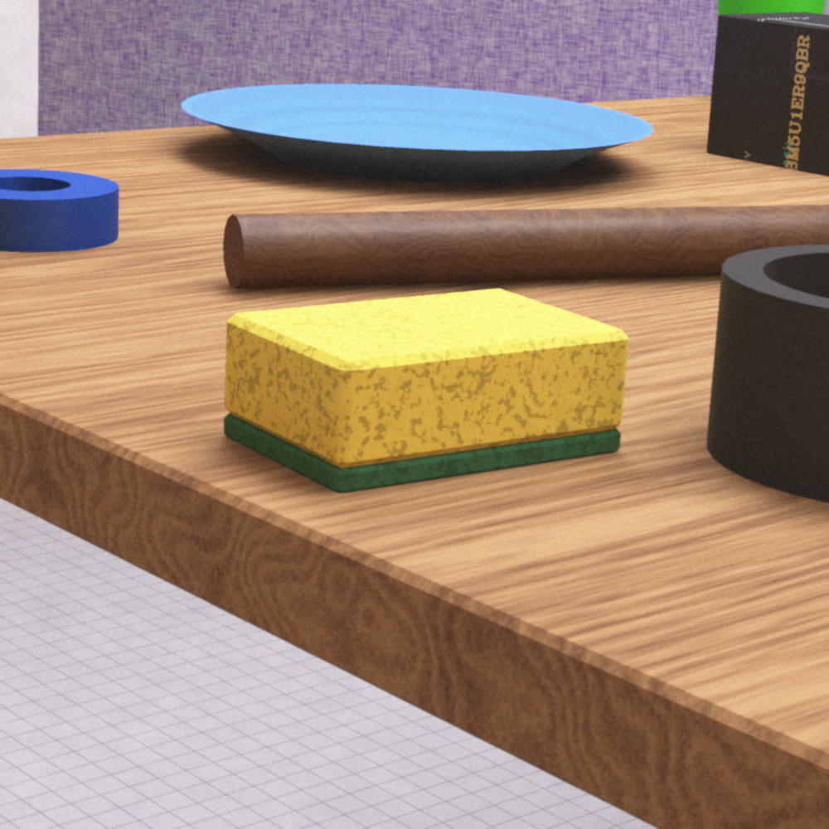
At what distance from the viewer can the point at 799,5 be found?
1.288 m

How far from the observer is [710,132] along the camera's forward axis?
110.9 centimetres

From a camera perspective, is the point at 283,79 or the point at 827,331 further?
the point at 283,79

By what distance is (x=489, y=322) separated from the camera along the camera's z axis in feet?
1.856

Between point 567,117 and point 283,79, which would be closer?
point 567,117

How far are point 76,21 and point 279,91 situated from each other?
320.8cm

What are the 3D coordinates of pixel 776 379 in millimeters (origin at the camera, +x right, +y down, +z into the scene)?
(89, -9, 542)

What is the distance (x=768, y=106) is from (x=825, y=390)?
57.1cm

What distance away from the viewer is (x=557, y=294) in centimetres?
76.1

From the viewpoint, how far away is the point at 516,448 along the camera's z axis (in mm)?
552

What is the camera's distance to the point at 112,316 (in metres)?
0.694

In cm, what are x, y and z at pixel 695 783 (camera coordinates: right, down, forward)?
(5.3, 7.0, 41.5)

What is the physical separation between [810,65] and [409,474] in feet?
1.923

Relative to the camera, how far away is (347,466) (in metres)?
0.525

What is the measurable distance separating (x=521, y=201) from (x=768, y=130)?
0.639 feet

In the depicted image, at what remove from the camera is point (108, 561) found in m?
2.755

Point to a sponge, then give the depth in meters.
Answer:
[422,387], 0.530 meters

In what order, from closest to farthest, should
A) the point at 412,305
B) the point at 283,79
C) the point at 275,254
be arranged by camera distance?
the point at 412,305
the point at 275,254
the point at 283,79
